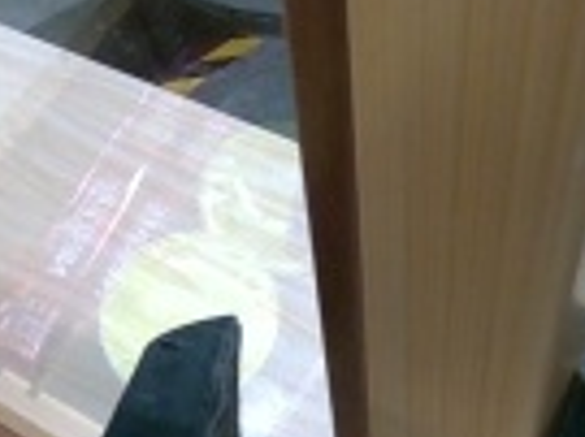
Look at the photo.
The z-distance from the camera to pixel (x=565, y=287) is 7.1 cm.
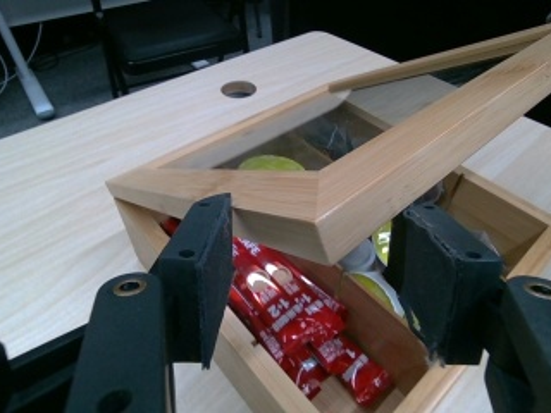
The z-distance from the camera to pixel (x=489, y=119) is 11.9 cm.
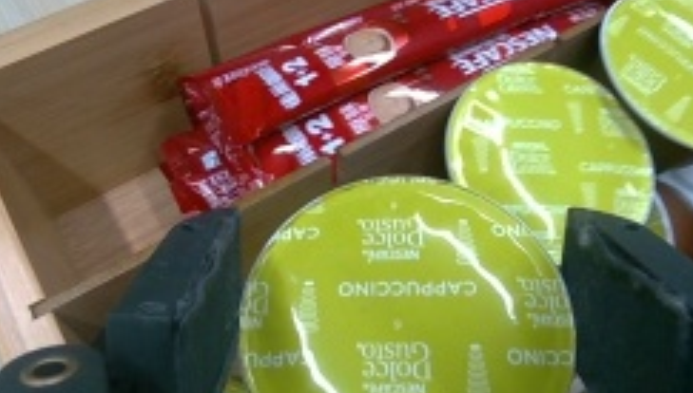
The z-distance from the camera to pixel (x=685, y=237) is 16.1 cm.
